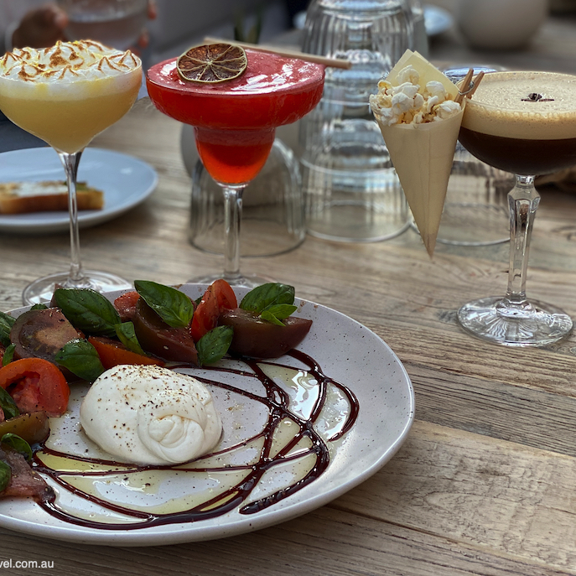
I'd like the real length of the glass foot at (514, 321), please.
7.1 centimeters
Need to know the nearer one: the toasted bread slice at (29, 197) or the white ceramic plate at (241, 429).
the white ceramic plate
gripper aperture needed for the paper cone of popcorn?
4.4 centimeters
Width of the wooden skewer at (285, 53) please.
0.5 centimeters
